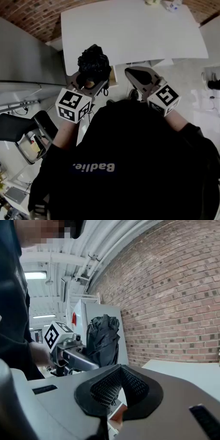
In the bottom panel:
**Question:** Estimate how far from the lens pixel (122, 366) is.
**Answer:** 3.8 inches.

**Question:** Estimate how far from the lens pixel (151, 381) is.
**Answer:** 2.2 inches.

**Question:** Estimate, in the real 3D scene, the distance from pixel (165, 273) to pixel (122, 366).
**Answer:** 34.8 inches.

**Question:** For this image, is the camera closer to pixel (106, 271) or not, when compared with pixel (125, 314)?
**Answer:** No.

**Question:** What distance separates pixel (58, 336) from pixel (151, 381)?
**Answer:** 8.4 inches.

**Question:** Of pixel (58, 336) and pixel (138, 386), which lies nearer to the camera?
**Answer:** Pixel (138, 386).

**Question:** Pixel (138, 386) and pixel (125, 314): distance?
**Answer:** 38.6 inches.

